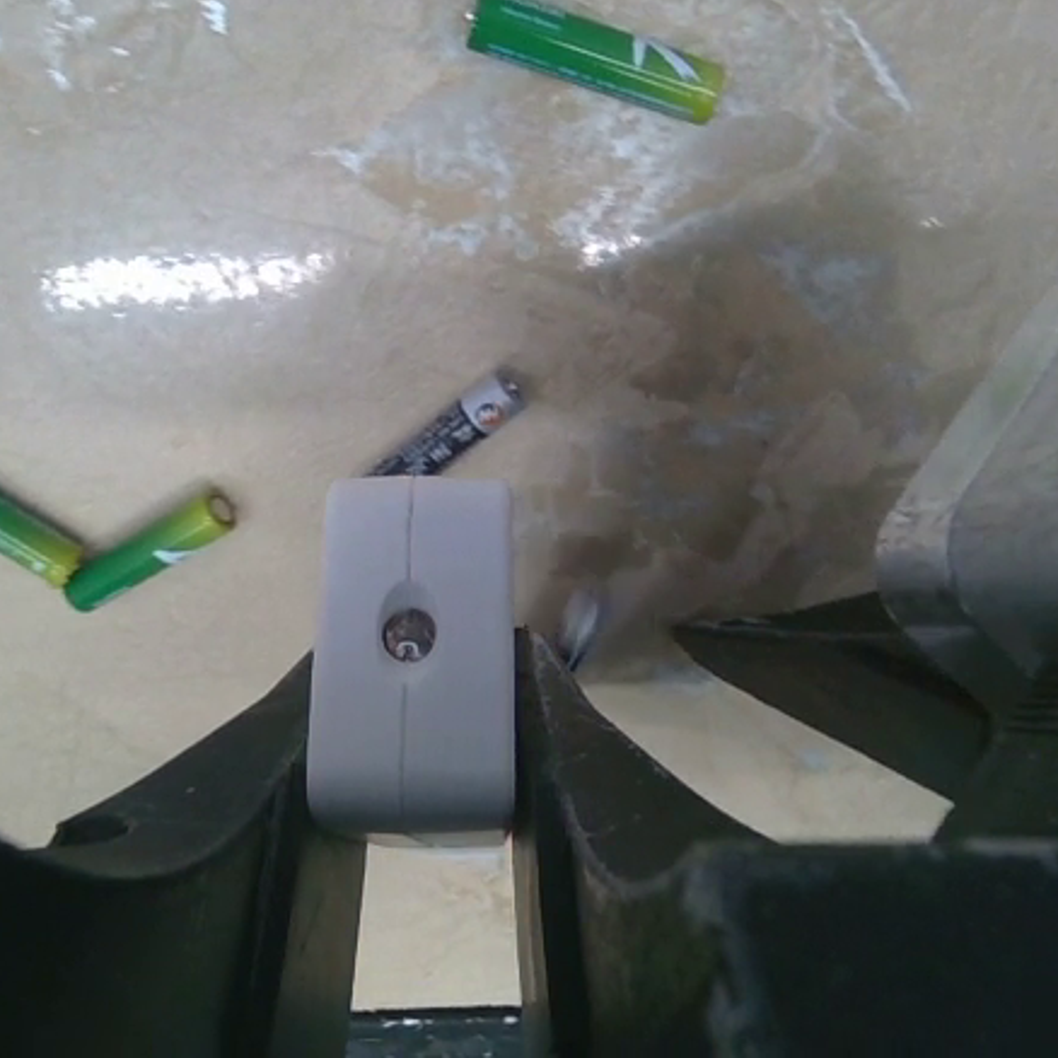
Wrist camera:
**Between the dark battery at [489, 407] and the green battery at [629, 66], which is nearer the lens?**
The green battery is nearer the lens.

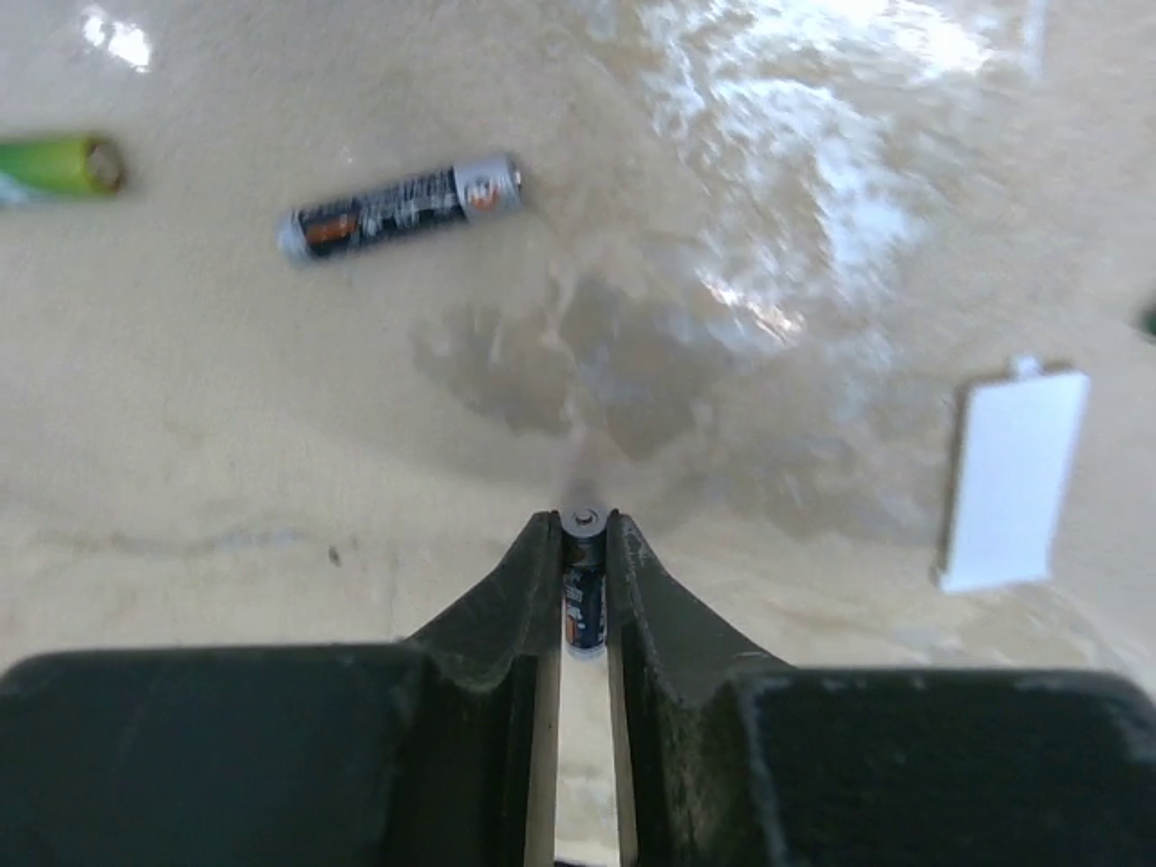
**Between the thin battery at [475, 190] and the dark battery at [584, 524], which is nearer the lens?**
The thin battery is nearer the lens.

